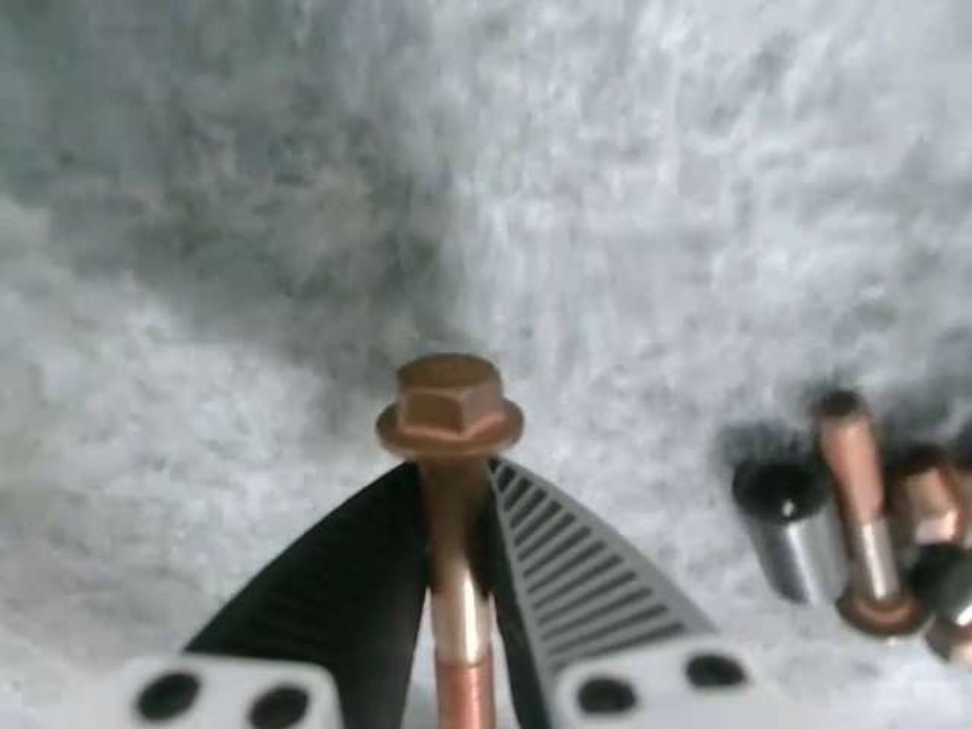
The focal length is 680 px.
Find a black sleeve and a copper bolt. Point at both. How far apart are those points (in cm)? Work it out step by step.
Black sleeve: at (782, 527), depth ~ 12.7 cm
Copper bolt: at (451, 406), depth ~ 10.0 cm
Offset across the image ~ 6.4 cm
Depth offset = 12.7 - 10.0 = 2.7 cm
Total distance = sqrt(offset across the image**2 + depth offset**2) = sqrt(6.4**2 + 2.7**2) = 6.9 cm
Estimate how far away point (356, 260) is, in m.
0.11
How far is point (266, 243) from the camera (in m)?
0.11
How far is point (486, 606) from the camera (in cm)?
11.7
